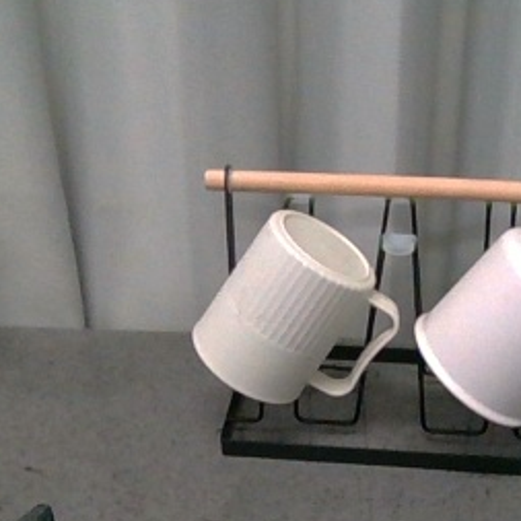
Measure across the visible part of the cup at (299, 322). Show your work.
True size ≈ 11.4 cm
Opposite edges: (247, 396), (353, 246)
Size in pixels = sqrt((353 - 247)^2 + (396 - 246)^2) = 184 px
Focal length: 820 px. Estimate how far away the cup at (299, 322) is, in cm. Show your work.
Depth = focal length * true size / size in pixels = 820 * 11.4 / 184 = 50.8 cm
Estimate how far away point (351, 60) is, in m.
0.593
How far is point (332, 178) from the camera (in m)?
0.516
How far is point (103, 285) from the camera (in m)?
0.699
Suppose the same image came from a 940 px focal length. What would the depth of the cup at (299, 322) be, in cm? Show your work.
Depth = focal length * true size / size in pixels = 940 * 11.4 / 184 = 58.2 cm
